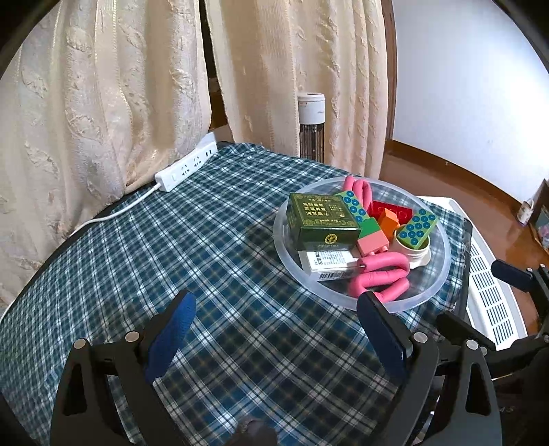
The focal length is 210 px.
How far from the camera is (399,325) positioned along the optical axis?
0.073 metres

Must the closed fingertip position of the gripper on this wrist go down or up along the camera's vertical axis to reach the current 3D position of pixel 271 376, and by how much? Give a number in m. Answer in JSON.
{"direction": "down", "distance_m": 0.093}

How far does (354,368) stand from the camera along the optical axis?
151mm

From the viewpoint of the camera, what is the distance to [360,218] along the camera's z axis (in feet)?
0.806

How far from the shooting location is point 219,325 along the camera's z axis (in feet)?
0.649

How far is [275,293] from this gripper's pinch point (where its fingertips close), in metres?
0.096

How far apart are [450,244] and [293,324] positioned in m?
0.247

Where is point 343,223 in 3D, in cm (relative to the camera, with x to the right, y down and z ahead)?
(6.8, -0.8, 20.2)

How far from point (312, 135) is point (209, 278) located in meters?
0.602

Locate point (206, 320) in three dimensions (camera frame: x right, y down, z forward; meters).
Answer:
(-0.073, 0.094, 0.203)

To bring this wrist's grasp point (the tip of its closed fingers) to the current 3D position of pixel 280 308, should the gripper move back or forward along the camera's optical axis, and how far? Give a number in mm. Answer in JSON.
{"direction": "forward", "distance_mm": 77}

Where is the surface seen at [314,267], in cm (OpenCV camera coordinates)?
(3.8, 3.4, 19.9)

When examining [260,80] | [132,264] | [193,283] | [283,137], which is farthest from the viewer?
[283,137]

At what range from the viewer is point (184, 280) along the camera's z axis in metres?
0.242

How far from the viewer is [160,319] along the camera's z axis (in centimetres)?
7.8

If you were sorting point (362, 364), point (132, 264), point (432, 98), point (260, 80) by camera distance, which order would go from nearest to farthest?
point (362, 364) → point (132, 264) → point (260, 80) → point (432, 98)

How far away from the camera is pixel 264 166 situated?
0.438 metres

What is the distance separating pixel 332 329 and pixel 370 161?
4.697 feet

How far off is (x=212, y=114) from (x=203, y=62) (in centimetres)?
19.5

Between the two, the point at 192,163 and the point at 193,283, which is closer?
the point at 193,283

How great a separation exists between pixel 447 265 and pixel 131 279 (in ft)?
1.336

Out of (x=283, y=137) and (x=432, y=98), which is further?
(x=432, y=98)

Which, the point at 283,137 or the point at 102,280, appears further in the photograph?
the point at 283,137

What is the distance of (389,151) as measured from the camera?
219.5 cm

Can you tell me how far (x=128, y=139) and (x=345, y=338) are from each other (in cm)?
53.2

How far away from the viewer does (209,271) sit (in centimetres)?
25.0

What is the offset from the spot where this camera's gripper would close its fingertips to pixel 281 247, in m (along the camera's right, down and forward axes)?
(0.007, -0.018, 0.093)
